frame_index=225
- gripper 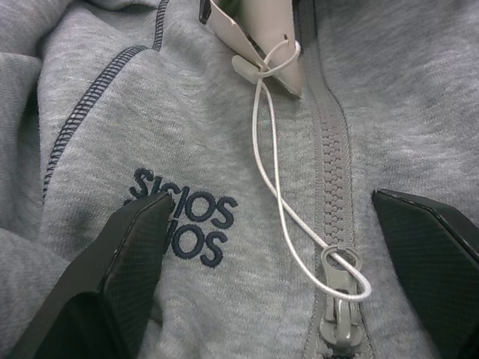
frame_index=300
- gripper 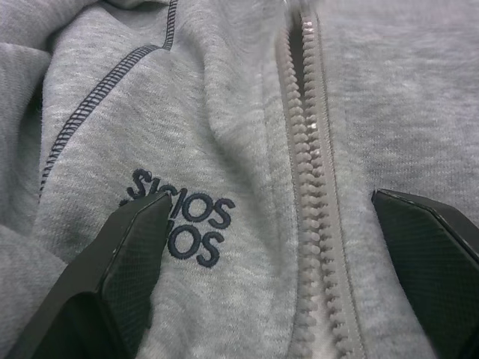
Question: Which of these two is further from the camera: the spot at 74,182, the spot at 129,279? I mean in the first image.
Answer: spot at 74,182

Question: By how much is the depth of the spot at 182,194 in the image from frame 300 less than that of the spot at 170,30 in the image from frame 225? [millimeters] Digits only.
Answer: 33

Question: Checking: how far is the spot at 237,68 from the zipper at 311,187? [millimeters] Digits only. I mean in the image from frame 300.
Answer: 68

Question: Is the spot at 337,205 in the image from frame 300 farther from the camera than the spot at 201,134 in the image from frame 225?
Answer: No

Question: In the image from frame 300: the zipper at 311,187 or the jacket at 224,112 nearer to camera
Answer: zipper

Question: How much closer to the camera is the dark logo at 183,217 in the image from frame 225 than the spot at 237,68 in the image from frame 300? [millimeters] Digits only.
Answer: 27

